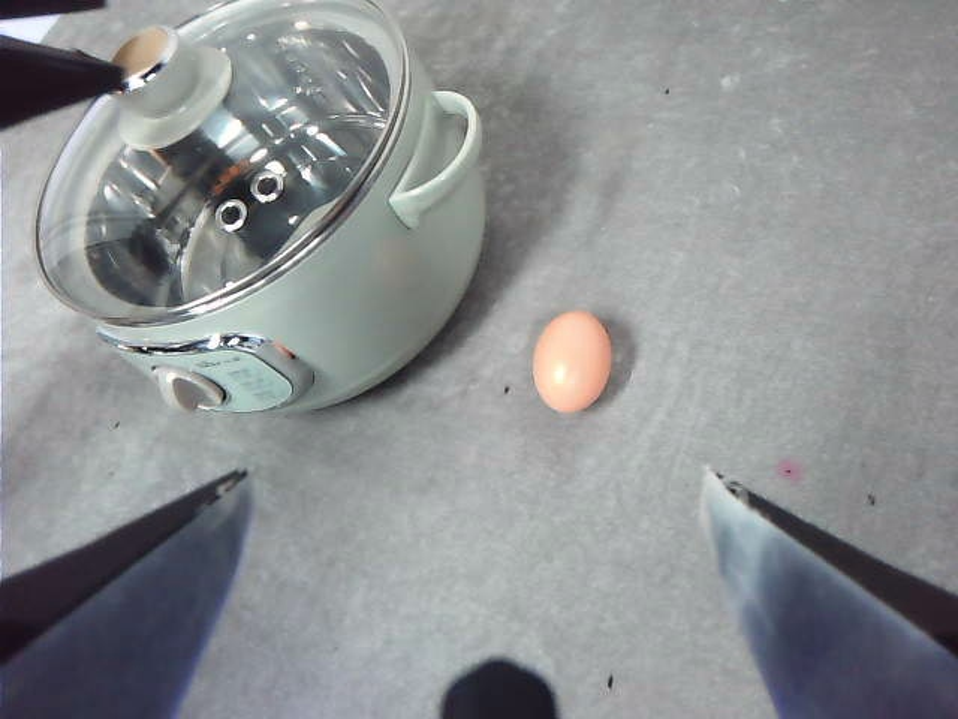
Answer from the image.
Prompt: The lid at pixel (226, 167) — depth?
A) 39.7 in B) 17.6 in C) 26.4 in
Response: B) 17.6 in

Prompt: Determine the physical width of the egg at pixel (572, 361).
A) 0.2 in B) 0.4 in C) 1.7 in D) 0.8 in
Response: C) 1.7 in

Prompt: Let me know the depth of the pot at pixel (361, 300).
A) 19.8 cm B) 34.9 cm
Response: B) 34.9 cm

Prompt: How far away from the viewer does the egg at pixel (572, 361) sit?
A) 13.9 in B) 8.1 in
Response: A) 13.9 in

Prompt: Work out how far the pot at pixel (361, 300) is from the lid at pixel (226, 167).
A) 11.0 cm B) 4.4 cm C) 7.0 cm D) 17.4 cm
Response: D) 17.4 cm

